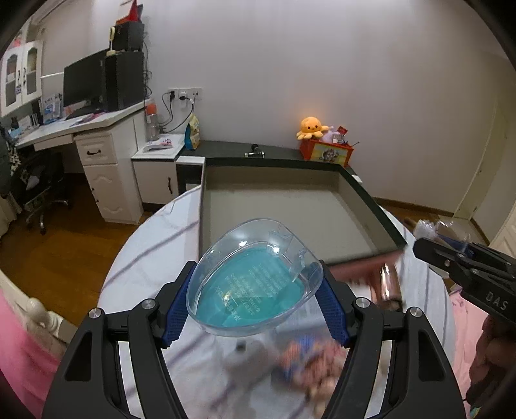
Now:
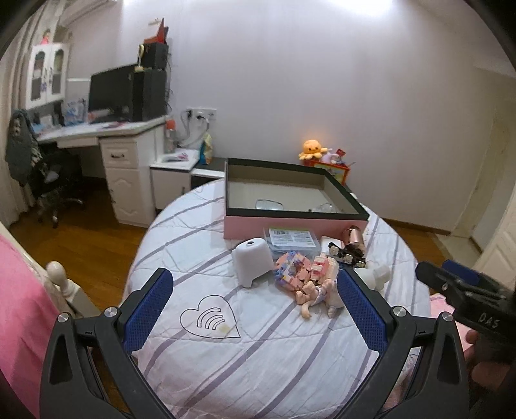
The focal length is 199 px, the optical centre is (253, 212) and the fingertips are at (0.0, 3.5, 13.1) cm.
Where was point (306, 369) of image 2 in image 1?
out of view
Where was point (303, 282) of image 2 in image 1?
[321, 381]
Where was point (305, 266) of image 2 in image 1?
[325, 356]
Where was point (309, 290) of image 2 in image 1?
[327, 390]
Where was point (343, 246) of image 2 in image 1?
[373, 298]
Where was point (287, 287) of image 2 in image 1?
[298, 385]
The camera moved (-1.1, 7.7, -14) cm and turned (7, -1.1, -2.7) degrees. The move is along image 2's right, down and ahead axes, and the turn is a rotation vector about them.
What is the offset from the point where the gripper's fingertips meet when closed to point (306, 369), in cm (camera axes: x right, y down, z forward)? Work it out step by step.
Match in image 1: out of view, so can't triangulate
Estimated depth ~ 15.9 cm
Right of the camera ~ 5.7 cm
Down from the camera ~ 16.9 cm
From the fingertips = (right, down, depth) - fingertips = (5.7, 16.9, 15.9) - (0.0, 3.5, 13.1) = (5.7, 13.4, 2.8) cm
Between the fingers? no
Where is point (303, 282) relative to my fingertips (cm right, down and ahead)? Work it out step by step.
Match in image 1: (321, 381)
Lens distortion: too large to triangulate
Estimated depth ~ 25.0 cm
Right of the camera ~ 6.8 cm
Down from the camera ~ 9.5 cm
From the fingertips = (right, down, depth) - fingertips = (6.8, 9.5, 25.0) - (0.0, 3.5, 13.1) = (6.8, 6.0, 11.9) cm
Between the fingers? no
